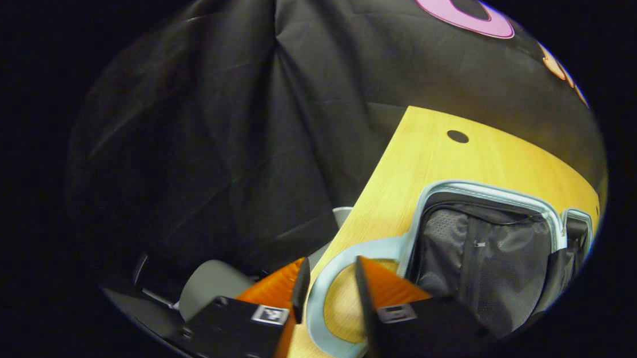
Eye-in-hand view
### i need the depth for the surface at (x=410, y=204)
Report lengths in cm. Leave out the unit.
20.5

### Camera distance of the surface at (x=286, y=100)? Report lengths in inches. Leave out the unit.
21.4

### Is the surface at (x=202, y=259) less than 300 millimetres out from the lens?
no

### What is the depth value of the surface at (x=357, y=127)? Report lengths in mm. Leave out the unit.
610

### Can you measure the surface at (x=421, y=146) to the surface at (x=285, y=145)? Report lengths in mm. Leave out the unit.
444

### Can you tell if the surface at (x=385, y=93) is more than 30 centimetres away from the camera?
yes

